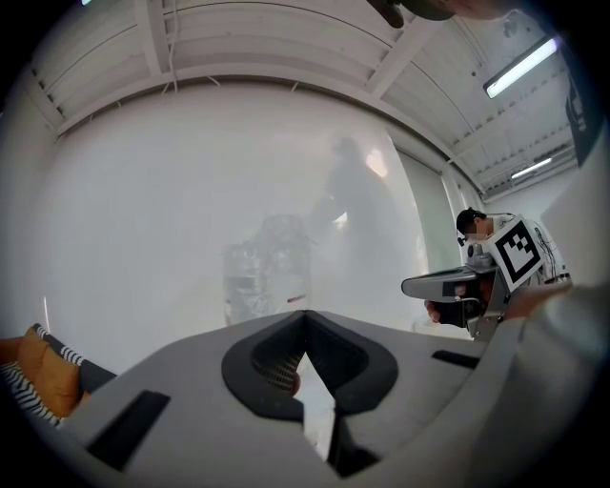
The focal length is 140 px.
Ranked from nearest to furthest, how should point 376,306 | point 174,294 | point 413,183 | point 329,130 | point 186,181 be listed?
point 174,294 < point 186,181 < point 376,306 < point 329,130 < point 413,183

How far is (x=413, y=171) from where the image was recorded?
1.34 m

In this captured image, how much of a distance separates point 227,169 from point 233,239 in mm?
355

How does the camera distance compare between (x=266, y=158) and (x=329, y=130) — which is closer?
(x=266, y=158)

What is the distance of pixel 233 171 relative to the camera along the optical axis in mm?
607

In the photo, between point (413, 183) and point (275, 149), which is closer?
point (275, 149)

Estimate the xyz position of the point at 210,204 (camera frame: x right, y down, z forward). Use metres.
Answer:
(-0.406, -0.163, 0.550)

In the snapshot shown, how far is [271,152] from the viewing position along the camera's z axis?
0.68 meters

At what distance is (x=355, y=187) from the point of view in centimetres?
78.9

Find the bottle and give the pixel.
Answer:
(270,272)

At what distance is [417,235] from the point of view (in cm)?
88.3

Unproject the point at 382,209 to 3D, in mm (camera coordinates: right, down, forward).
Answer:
(496, -204, 818)

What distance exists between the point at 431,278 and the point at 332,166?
0.79 metres

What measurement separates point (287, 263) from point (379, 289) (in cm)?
59.2

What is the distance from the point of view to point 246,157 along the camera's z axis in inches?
25.13

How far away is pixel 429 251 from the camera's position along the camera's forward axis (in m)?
1.10

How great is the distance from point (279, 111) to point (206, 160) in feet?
2.00

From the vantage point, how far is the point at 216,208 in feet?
1.83
